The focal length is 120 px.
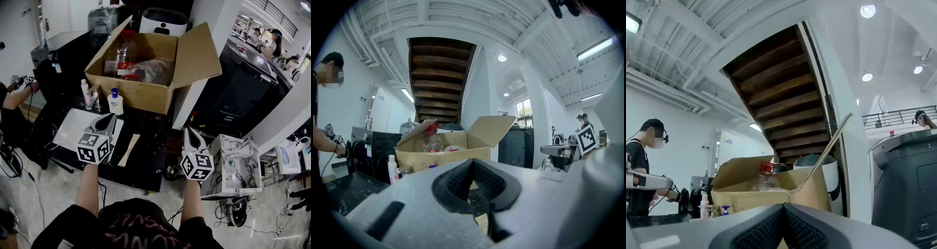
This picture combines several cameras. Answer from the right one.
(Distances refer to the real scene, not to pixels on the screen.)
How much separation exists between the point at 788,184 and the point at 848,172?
535 mm

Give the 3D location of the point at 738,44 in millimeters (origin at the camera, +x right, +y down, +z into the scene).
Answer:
(-523, -988, 1329)

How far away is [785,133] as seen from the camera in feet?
7.480

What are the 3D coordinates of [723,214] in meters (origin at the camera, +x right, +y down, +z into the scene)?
(-0.237, 0.342, 0.355)

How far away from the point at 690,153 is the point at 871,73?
6.563 metres

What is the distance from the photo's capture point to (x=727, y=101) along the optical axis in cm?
241.7

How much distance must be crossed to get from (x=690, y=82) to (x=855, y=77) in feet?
18.165

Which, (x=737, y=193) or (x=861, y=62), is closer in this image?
(x=737, y=193)

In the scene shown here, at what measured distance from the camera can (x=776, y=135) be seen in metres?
2.364

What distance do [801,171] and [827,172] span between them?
1.402 ft

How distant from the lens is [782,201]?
301 millimetres

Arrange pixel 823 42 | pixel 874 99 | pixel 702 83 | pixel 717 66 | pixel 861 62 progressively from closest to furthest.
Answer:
pixel 823 42
pixel 717 66
pixel 702 83
pixel 861 62
pixel 874 99

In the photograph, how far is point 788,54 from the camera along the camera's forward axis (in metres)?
1.533

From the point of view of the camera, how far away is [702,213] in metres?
0.425

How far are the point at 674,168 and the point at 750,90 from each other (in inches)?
80.48

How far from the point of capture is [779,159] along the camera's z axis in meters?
2.625

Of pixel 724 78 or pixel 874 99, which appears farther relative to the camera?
pixel 874 99

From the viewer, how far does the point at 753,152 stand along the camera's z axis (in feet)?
11.901

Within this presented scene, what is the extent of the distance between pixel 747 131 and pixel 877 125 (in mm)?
5761

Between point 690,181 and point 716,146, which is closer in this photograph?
point 690,181

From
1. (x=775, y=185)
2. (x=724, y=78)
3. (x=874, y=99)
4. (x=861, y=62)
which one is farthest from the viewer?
(x=874, y=99)

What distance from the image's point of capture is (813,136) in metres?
2.205

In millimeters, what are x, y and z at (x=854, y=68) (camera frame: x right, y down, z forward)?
(2791, -2286, 4117)
